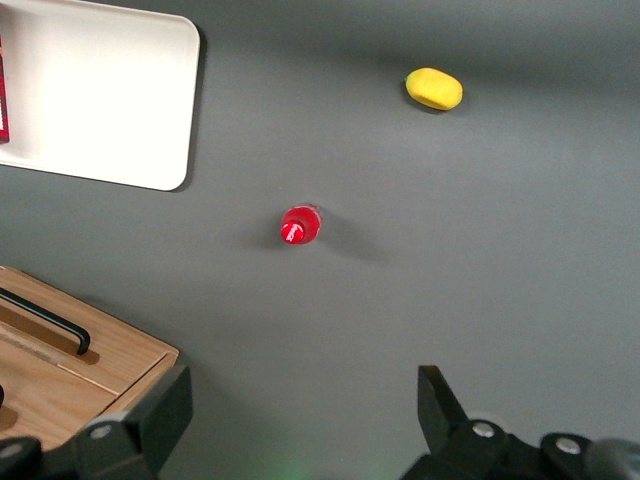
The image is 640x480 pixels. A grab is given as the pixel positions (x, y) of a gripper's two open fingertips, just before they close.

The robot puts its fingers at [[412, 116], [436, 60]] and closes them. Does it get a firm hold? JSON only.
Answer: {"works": true}

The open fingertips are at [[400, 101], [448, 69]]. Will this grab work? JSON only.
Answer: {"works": true}

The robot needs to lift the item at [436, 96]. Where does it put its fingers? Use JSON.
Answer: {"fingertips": [[427, 115], [438, 67]]}

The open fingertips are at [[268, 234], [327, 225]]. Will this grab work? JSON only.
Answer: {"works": true}

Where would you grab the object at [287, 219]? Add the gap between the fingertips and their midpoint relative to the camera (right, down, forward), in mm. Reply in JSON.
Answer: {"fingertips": [[268, 225], [327, 228]], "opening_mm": 77, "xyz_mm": [-34, -18, 501]}

